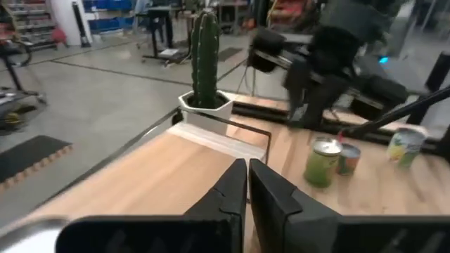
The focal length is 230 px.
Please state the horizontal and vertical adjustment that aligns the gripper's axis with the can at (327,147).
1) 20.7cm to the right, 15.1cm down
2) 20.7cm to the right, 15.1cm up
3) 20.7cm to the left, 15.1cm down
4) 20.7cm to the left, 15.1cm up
1
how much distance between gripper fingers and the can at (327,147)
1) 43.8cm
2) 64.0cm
1
